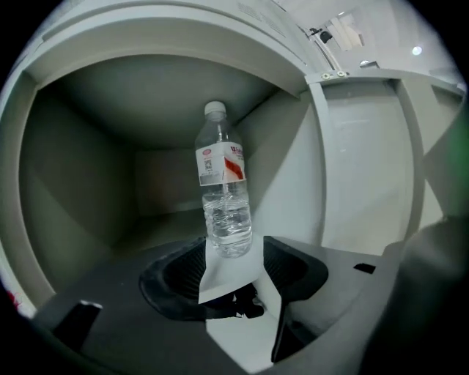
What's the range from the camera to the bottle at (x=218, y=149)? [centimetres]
About 13.0 cm.

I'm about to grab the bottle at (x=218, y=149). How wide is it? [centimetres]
roughly 6.3 cm

